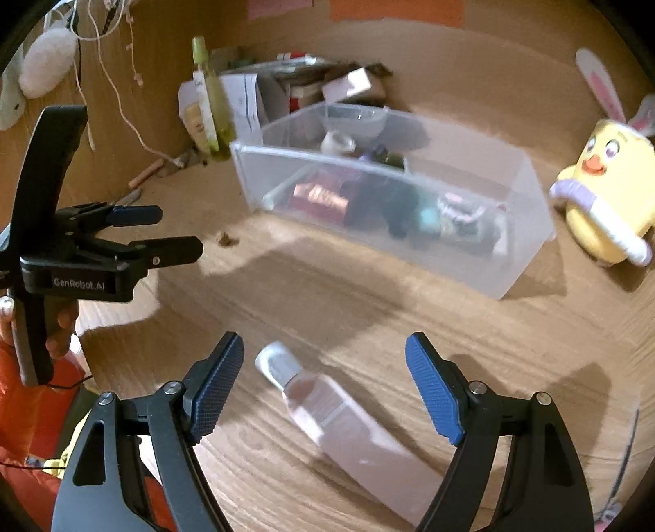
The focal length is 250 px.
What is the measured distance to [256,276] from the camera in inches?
7.72

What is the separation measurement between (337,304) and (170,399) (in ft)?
0.416

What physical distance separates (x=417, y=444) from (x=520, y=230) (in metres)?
0.136

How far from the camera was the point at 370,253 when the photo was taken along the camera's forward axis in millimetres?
203

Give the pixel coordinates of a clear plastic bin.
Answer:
[409, 254]

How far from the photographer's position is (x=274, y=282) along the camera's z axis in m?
0.190

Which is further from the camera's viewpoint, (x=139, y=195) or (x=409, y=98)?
(x=139, y=195)

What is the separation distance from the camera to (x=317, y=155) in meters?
0.164

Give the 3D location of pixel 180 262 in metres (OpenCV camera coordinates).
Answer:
(-0.094, -0.006, 0.149)

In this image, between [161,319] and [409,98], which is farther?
[409,98]

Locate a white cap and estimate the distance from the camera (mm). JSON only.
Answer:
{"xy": [278, 364], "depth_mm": 128}

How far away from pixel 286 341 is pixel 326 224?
0.107m

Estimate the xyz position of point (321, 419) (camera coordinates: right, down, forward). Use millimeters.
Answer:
(-1, 76, 114)

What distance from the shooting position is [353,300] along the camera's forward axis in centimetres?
17.5

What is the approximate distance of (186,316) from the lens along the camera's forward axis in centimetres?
17.4

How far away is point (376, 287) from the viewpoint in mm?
180

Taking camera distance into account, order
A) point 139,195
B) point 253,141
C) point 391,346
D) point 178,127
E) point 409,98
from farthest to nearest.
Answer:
point 178,127 → point 139,195 → point 409,98 → point 253,141 → point 391,346

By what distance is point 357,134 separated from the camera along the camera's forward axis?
289mm

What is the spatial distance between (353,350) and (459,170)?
238 mm
